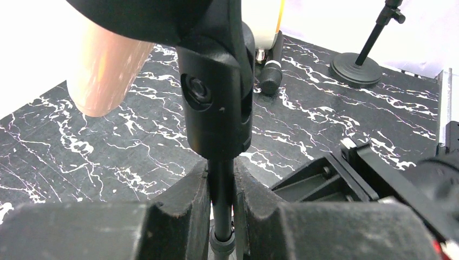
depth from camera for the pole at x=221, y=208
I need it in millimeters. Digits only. 115
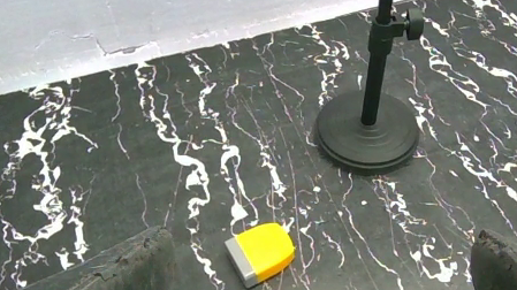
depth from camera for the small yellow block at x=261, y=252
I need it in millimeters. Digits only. 429
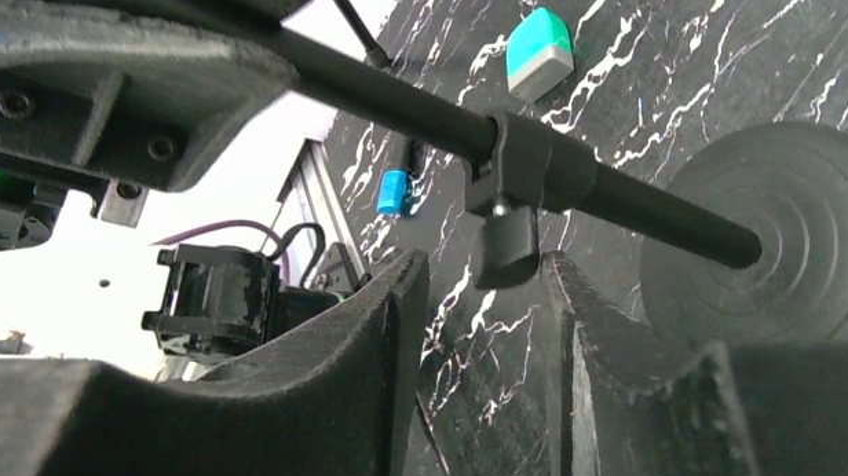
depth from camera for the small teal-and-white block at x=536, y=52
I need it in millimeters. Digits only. 373
